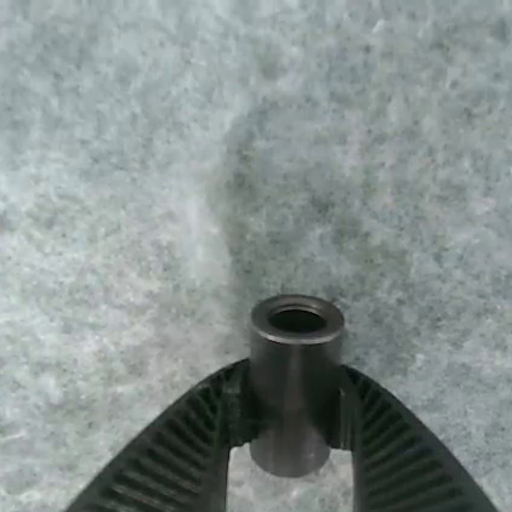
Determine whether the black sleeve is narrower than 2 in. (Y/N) Y
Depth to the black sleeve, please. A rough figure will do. Approx. 4 in
